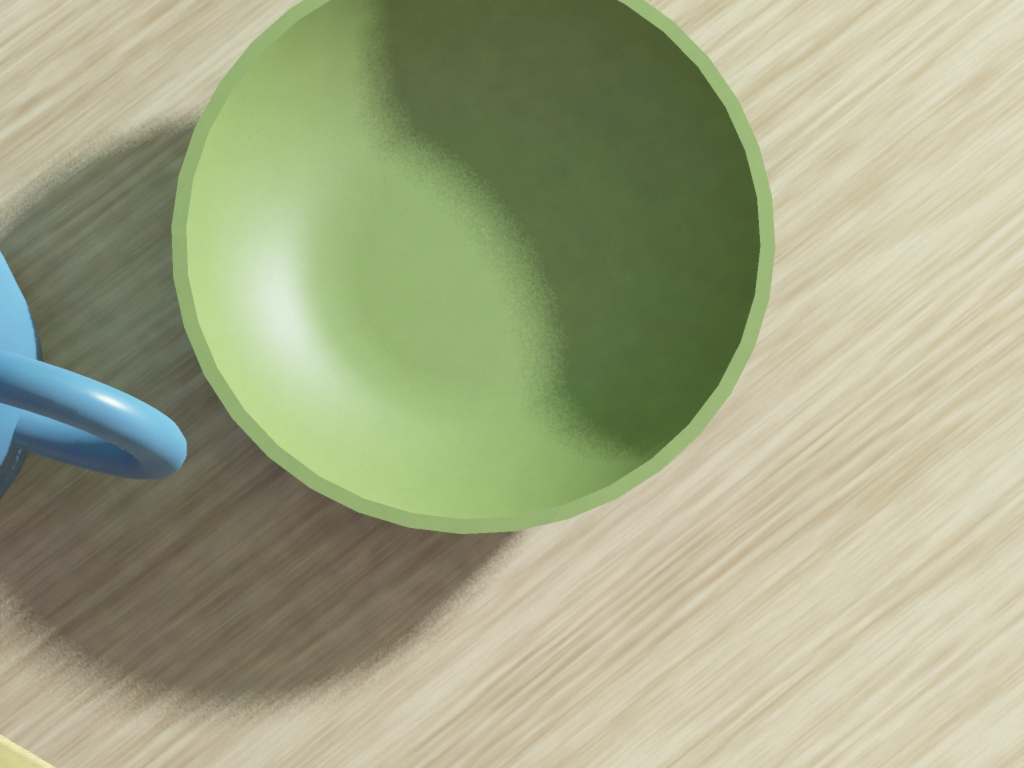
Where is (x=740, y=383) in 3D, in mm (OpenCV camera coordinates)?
(47, 0, 816)

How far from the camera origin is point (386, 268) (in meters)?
0.817

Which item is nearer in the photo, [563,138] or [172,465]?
[172,465]

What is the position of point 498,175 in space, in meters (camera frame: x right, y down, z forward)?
(-0.003, -0.043, 0.821)

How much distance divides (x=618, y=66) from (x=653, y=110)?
1.2 centimetres

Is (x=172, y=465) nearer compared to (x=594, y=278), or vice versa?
(x=172, y=465)

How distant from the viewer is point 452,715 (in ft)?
2.630

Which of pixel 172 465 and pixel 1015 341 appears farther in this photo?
pixel 1015 341

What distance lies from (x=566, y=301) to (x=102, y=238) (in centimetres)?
9.8

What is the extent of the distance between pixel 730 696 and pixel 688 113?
119 mm

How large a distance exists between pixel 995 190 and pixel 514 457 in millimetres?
117

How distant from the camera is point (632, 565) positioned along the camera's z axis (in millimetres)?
808

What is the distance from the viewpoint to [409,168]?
0.822 m

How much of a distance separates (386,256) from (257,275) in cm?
2.8

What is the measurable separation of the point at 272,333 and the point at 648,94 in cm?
9.2

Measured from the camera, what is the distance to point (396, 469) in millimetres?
799

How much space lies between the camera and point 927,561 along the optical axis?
0.808 m

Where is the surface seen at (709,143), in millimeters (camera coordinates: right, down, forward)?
(40, -49, 806)

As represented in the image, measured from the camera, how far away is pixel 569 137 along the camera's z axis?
0.822 m

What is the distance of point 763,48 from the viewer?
83.1 centimetres

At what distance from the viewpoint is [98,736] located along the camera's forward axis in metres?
0.801
